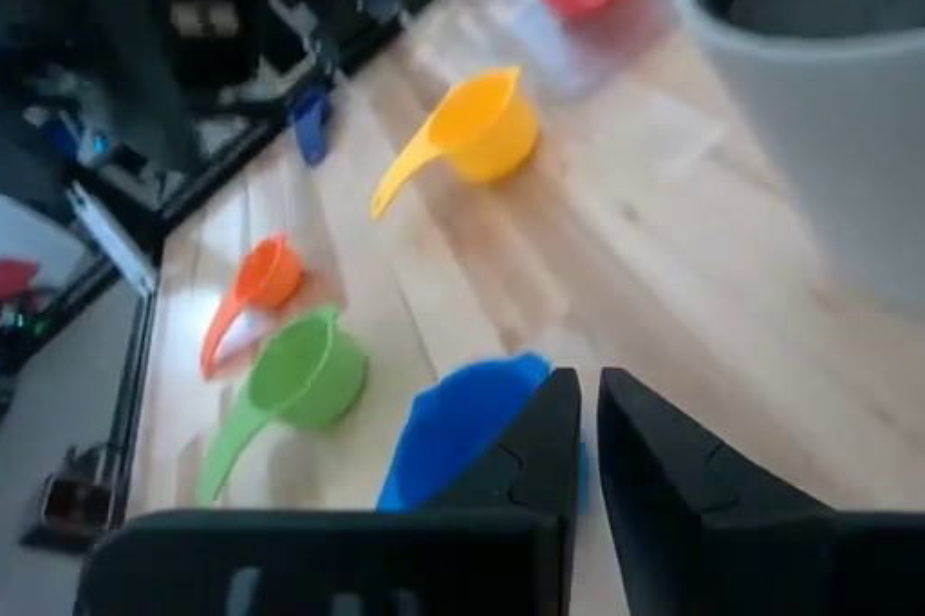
> Suppose a laser rangefinder on the camera measures both. Which reflection returns sooner, the blue cup at (465, 409) or the yellow cup at (494, 103)?
(a) the yellow cup (b) the blue cup
b
> If the picture were mirrored top-to-bottom, would the blue cup at (465, 409) then sit nearer the top edge than the yellow cup at (494, 103)?
(a) yes (b) no
a
> Is the gripper's left side, from the camera's view, the side facing the yellow cup at (494, 103)?
(a) yes (b) no
a
> Sorting items by how far they are from the camera, closest first, does the yellow cup at (494, 103) come after the blue cup at (465, 409)?
(a) yes (b) no
a
